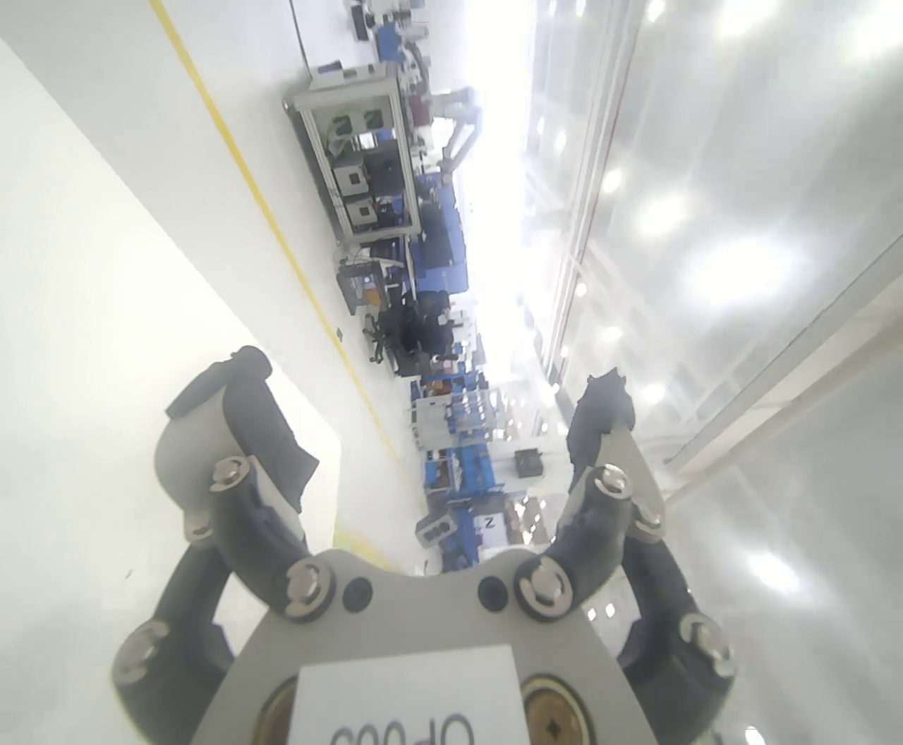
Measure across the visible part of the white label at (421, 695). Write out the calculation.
Real size ≈ 3.4 cm
Edges: (295, 695), (520, 695)
Size in the image = 520 - 295 = 225 px
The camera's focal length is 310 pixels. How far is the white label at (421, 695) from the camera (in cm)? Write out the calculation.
Depth = focal length × real size / size in the image = 310 × 3.4 / 225 = 4.7 cm
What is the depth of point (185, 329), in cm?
43.8
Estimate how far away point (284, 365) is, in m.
1.983
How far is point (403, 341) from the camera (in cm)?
422.6
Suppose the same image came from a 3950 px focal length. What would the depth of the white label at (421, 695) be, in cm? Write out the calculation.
Depth = focal length × real size / size in the image = 3950 × 3.4 / 225 = 59.7 cm
